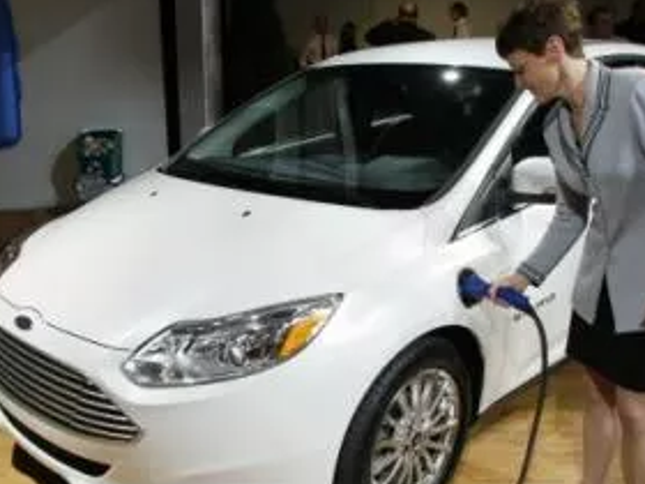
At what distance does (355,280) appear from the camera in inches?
83.4

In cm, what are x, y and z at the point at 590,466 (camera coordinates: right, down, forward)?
(75, 64, 240)

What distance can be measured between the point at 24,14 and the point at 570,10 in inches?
177

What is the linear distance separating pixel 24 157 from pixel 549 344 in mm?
4107

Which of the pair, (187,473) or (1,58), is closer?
(187,473)

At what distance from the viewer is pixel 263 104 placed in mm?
3125

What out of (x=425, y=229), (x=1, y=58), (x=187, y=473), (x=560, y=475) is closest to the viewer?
(x=187, y=473)

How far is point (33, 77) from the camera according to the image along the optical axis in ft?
18.1

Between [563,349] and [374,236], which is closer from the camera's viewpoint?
[374,236]

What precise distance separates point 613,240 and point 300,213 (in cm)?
84

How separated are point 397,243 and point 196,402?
2.35 ft

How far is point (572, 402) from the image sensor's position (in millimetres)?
3298

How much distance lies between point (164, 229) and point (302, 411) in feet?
2.44

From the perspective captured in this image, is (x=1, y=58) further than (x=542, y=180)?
Yes

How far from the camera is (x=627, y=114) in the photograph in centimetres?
190

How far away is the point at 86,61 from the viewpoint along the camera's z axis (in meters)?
5.52

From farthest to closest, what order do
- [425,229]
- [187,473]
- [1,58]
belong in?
[1,58], [425,229], [187,473]

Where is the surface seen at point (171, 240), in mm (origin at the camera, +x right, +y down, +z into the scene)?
(-441, -3, 2315)

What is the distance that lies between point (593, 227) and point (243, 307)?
0.86 metres

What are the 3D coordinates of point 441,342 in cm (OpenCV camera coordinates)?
(32, 28, 231)

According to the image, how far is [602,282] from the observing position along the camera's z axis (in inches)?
80.7

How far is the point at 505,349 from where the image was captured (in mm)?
2599

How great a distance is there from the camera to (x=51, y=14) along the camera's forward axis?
543 centimetres
